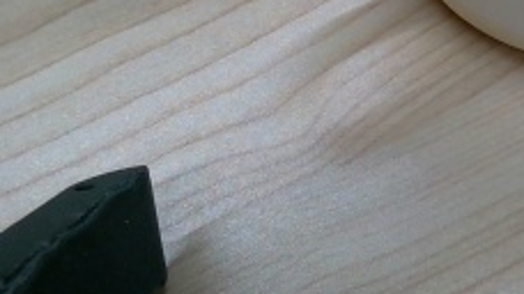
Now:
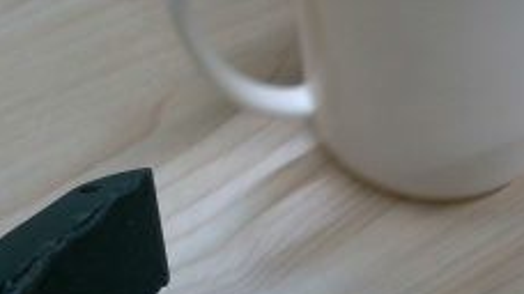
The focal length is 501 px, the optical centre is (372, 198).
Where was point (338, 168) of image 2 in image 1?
[444, 12]
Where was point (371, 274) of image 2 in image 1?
[481, 158]
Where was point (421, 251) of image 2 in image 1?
out of view
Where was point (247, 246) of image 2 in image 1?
[312, 110]
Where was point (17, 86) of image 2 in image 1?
out of view
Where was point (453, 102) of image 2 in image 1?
out of view
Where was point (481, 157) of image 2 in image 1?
out of view
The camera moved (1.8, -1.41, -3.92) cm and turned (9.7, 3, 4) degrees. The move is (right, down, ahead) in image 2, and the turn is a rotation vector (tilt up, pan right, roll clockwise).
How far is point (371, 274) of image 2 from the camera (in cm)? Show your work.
Match in image 1: (481, 158)
Lens distortion: small
With the camera's turn undone = (481, 158) rotated by (-9.7, -3, -4) degrees = (454, 236)
Shift in x = 454 - 371 = 83 px
Pixels from centre = 454 - 372 = 82 px
Depth = (focal length · move right - pixels from centre · move ahead) / shift = (501 · 1.8 - 82 · (-3.92)) / 83 = (901.8 - (-321.44)) / 83 = 1223.24 / 83 = 14.7 cm
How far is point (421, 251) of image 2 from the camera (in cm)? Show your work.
Match in image 1: out of view, so can't triangulate
Estimated depth ≈ 15.0 cm
